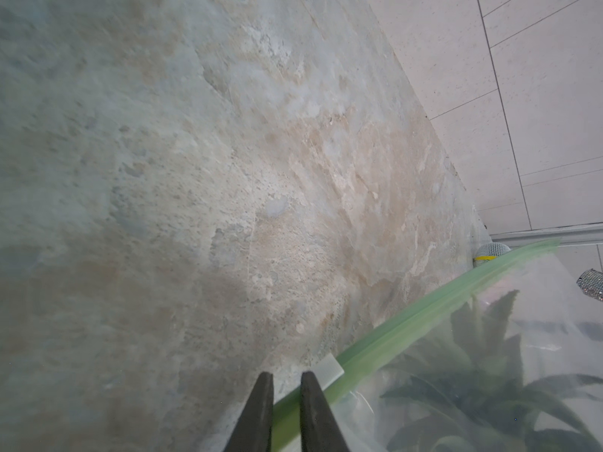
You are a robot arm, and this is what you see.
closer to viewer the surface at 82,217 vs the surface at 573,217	the surface at 82,217
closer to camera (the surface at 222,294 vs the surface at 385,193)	the surface at 222,294
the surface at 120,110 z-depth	3.0 inches
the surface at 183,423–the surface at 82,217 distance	2.6 inches
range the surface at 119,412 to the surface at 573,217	30.8 inches
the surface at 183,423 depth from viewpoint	3.0 inches
